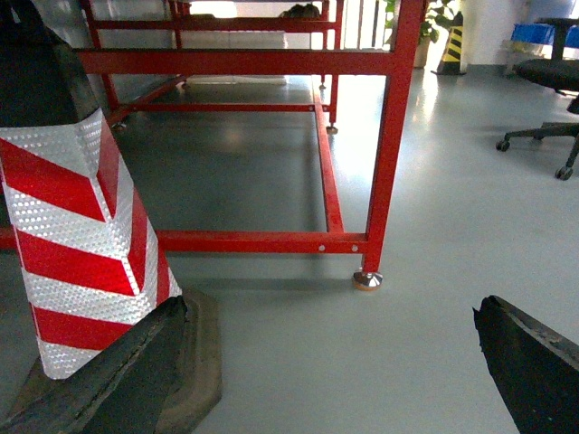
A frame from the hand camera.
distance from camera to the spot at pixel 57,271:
523 mm
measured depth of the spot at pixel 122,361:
72 mm
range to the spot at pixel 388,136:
743 mm
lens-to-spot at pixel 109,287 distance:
541 mm
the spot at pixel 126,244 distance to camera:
540 mm
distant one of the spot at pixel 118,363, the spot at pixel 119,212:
The spot at pixel 119,212
